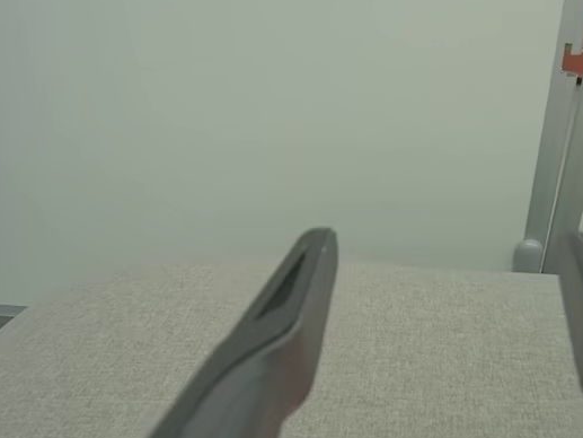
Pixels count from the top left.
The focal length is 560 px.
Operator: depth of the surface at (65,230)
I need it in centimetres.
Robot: 85.5
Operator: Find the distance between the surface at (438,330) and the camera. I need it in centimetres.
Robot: 35.6
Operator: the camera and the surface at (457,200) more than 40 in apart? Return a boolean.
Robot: False
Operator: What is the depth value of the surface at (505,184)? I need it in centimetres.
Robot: 68.1
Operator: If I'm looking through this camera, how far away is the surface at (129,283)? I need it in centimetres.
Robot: 45.7
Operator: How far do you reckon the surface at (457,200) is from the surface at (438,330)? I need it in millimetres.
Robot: 383
